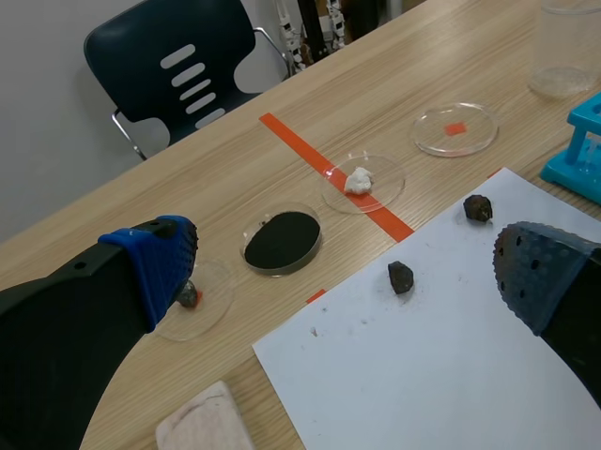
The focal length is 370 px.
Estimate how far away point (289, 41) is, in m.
1.301
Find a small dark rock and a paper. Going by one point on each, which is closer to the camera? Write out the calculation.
Small dark rock: at (401, 276), depth ~ 30.5 cm
Paper: at (437, 370), depth ~ 26.8 cm
Compare the depths: 26.8 < 30.5
Answer: paper
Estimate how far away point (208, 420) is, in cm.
27.6
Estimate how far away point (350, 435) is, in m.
0.257
